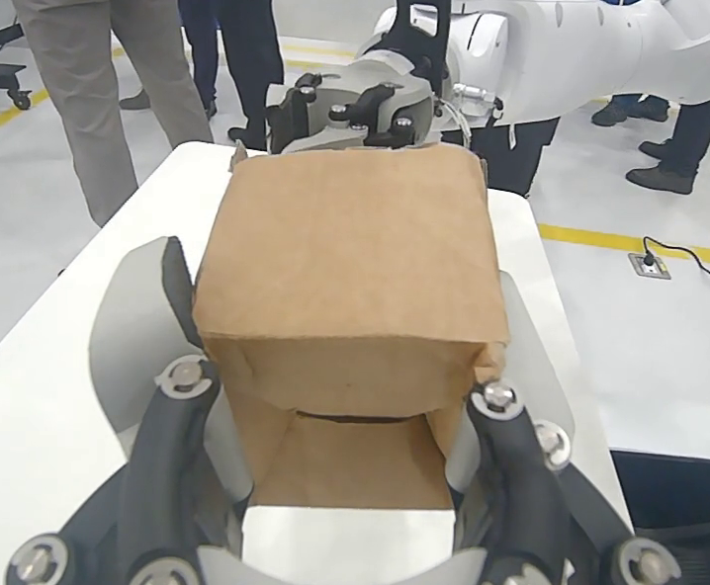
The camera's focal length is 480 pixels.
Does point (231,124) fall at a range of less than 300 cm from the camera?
yep
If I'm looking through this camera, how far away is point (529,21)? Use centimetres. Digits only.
34.0
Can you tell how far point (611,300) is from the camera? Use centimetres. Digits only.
154.4
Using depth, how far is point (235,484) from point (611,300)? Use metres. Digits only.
1.686
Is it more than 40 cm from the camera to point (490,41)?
nope
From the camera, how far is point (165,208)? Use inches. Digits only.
25.5
